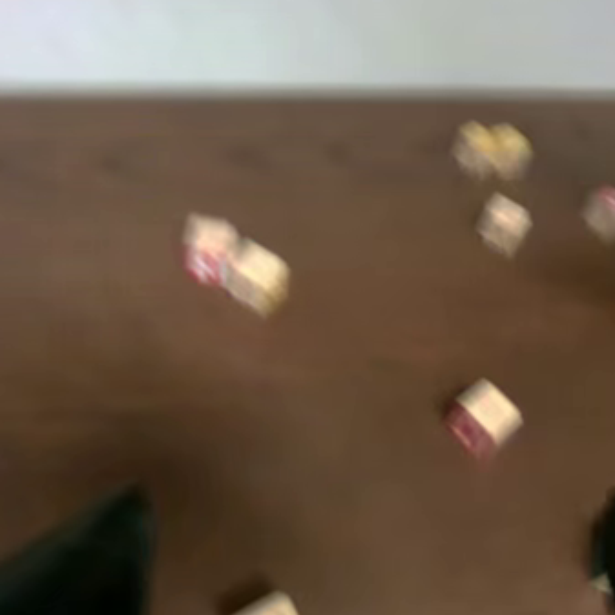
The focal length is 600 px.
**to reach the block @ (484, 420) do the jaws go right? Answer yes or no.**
Yes

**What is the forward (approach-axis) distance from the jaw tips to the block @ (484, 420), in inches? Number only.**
9.4

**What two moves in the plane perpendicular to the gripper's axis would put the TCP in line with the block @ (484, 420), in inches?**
2.7 to the right and 6.3 down

